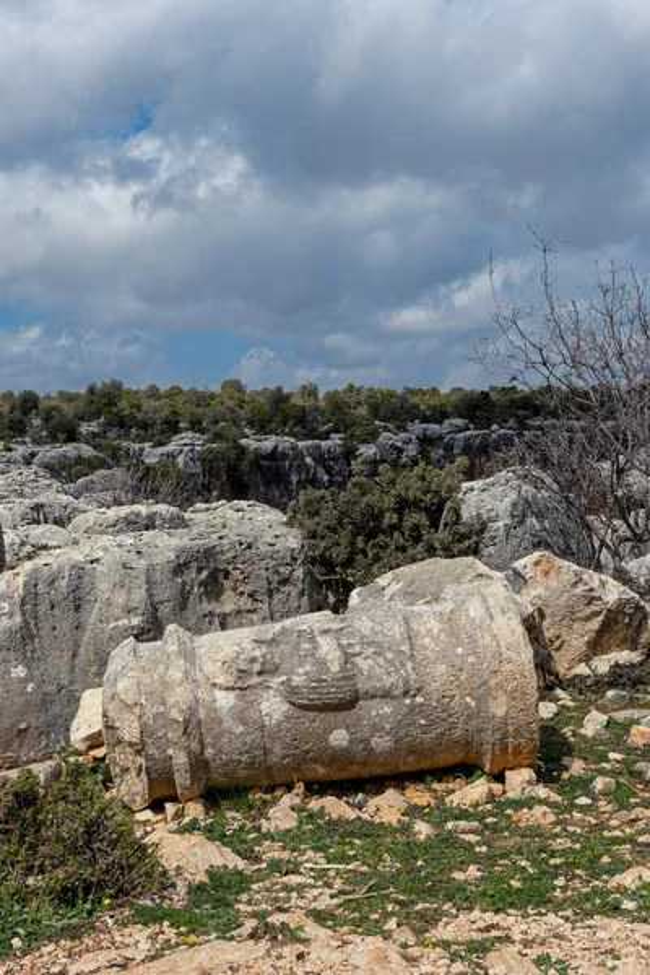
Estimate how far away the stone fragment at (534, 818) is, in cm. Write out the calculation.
Edges: (513, 815), (556, 819)
Real span: about 23.7 cm
Span in the image = sqrt((556 - 513)^2 + (819 - 815)^2) = 43 px
Focal length: about 990 px
Depth = focal length * real span / span in the image = 990 * 23.7 / 43 = 545.7 cm
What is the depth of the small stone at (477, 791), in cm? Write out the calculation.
Edges: (448, 805), (500, 783)
Real span: about 32.9 cm
Span in the image = sqrt((500 - 448)^2 + (805 - 783)^2) = 56 px
Depth = focal length * real span / span in the image = 990 * 32.9 / 56 = 581.6 cm
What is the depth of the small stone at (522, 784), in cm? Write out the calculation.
Edges: (504, 783), (536, 783)
Real span: about 19.6 cm
Span in the image = 536 - 504 = 32 px
Depth = focal length * real span / span in the image = 990 * 19.6 / 32 = 606.4 cm
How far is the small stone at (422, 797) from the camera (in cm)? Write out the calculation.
Edges: (405, 791), (435, 805)
Real span: about 19.6 cm
Span in the image = sqrt((435 - 405)^2 + (805 - 791)^2) = 33 px
Depth = focal length * real span / span in the image = 990 * 19.6 / 33 = 588.0 cm
